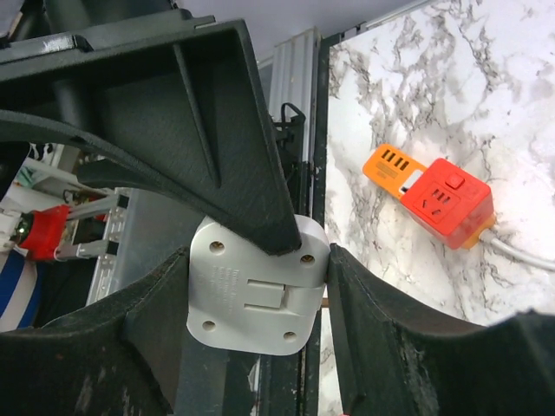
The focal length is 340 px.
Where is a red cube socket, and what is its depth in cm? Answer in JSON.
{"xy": [447, 201], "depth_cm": 31.2}
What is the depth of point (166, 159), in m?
0.117
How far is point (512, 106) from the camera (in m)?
0.393
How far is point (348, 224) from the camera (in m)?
0.468
